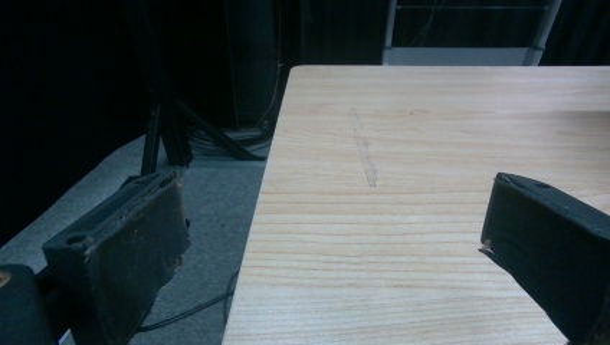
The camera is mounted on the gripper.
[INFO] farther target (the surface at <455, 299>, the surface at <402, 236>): The surface at <402, 236>.
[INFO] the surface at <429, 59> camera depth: 118.1 centimeters.
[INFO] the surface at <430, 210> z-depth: 19.7 centimeters.
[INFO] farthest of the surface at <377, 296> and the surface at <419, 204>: The surface at <419, 204>.
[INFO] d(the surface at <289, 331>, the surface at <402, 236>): 8.3 centimeters.
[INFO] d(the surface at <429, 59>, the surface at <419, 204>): 114.9 centimeters.
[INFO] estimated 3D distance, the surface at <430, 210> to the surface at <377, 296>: 7.6 centimeters.
